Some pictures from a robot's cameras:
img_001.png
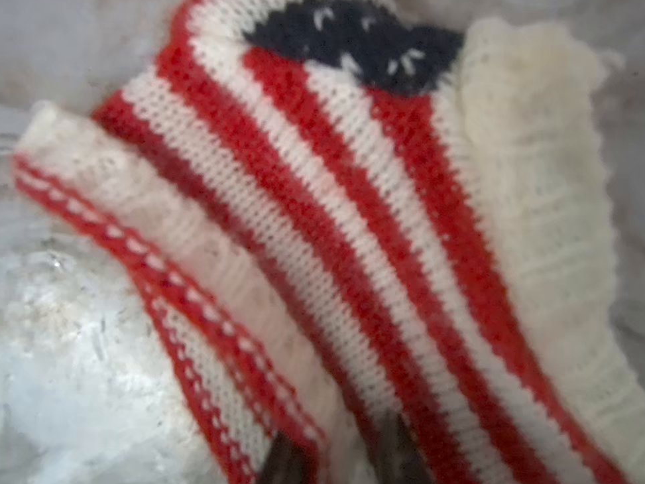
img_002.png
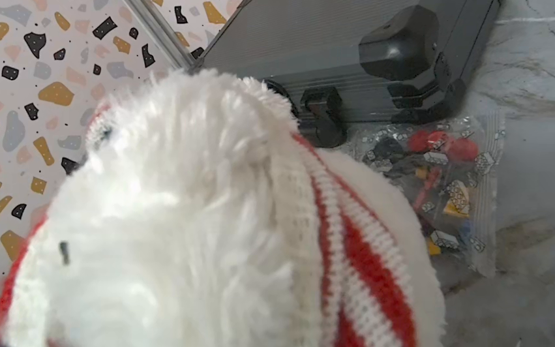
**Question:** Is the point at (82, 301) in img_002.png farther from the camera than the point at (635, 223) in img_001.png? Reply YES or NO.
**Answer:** NO

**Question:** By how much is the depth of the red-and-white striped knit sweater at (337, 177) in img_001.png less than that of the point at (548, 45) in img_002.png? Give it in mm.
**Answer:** 334

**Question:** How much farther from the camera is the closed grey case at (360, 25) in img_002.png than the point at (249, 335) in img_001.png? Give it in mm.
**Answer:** 325

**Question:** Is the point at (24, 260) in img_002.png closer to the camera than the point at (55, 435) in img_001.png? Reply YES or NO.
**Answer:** YES

